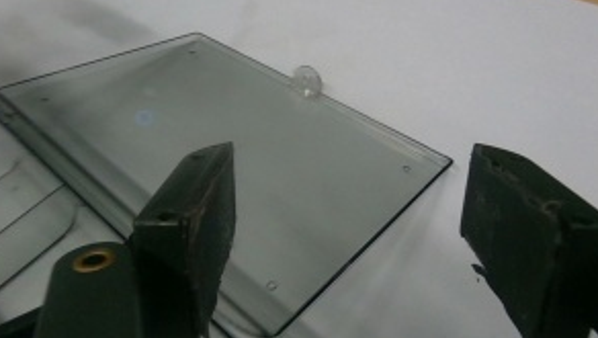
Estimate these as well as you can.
Q1. Where along the depth axis is pixel column 181, row 115, counting from the camera?
[A] 0.400m
[B] 0.249m
[C] 0.642m
A1. [B]

Q2. Where along the depth axis is pixel column 158, row 56, counting from the camera?
[A] 0.171m
[B] 0.284m
A2. [B]

Q3. Where along the depth axis is pixel column 99, row 89, counting from the camera?
[A] 0.270m
[B] 0.554m
A3. [A]

Q4. Where along the depth axis is pixel column 506, row 121, counting from the camera?
[A] 0.224m
[B] 0.463m
A4. [A]

Q5. Where along the depth axis is pixel column 537, row 119, counting from the camera?
[A] 0.484m
[B] 0.329m
[C] 0.223m
A5. [C]

Q6. Where along the depth axis is pixel column 365, row 91, counting from the camera?
[A] 0.247m
[B] 0.146m
A6. [A]

Q7. How far is pixel column 271, row 283 from where the picture was taken?
[A] 0.320m
[B] 0.559m
[C] 0.183m
[D] 0.105m
A7. [C]

Q8. What's the length of the vector from pixel column 537, row 119 to pixel column 271, row 283?
[A] 0.156m
[B] 0.259m
[C] 0.094m
A8. [A]

